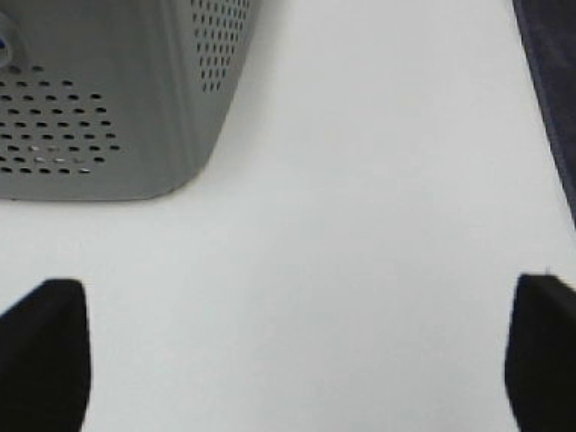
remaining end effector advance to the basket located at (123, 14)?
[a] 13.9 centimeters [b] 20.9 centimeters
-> [b]
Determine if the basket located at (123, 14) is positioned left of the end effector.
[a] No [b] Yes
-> [b]
